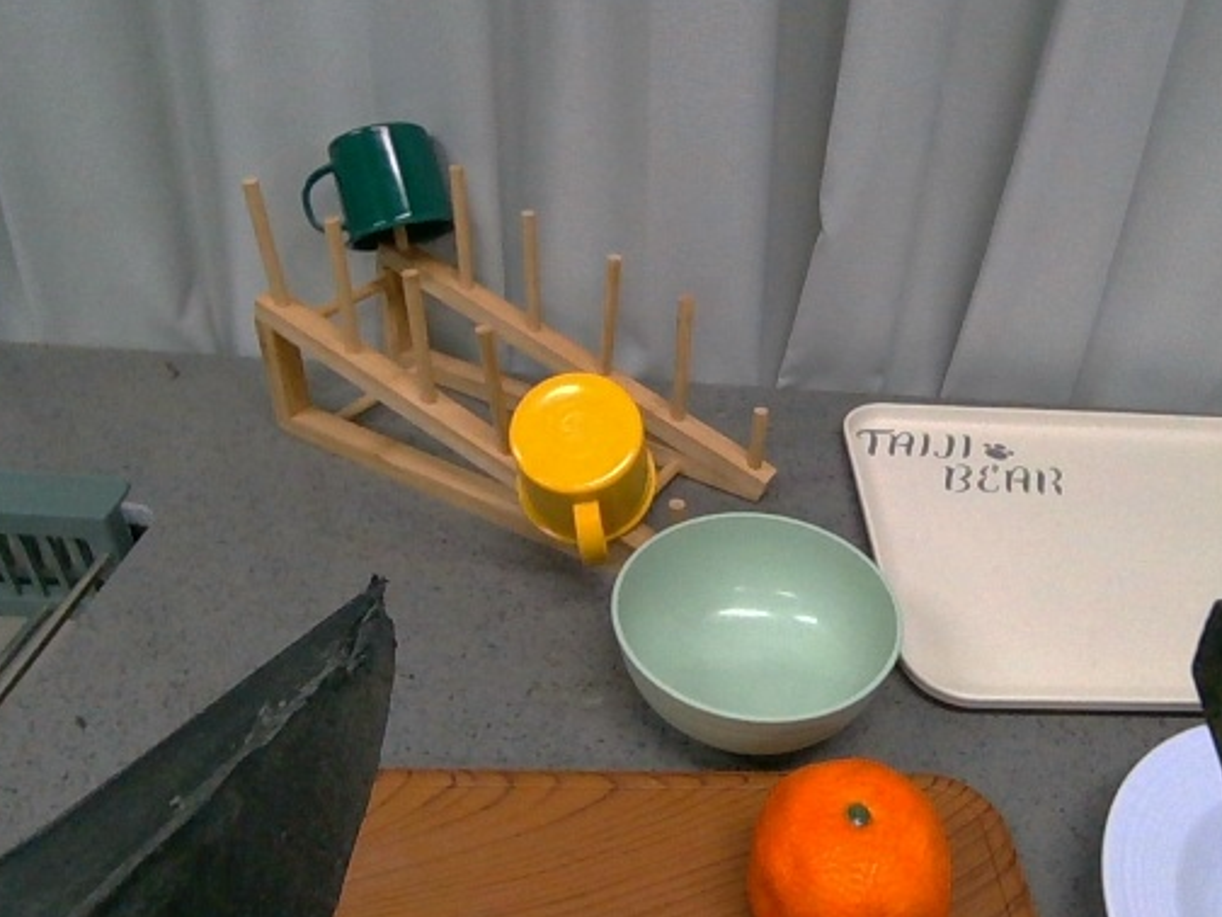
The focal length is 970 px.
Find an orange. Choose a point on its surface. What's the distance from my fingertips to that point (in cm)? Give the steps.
Where the fingertips would meet: pixel (798, 626), depth ≈ 10.2 cm
Orange: pixel (852, 874), depth ≈ 32.5 cm
Forward = object depth - fingertip depth = 32.5 - 10.2 = 22.3 cm
Right of the fingertips ≈ 4.1 cm
Down from the fingertips ≈ 12.4 cm
Straight-line distance = √(forward² + right² + down²) = √(22.3² + 4.1² + 12.4²) = 25.8 cm
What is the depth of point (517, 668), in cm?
48.9
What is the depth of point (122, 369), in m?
0.72
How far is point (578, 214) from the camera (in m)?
0.67
